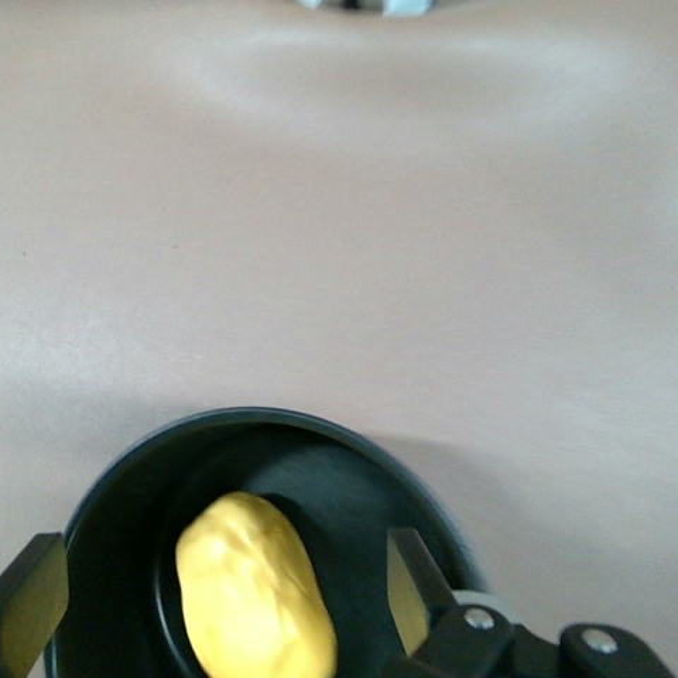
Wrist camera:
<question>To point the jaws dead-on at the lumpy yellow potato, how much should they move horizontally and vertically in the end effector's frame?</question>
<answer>right 0.9 cm; down 6.1 cm</answer>
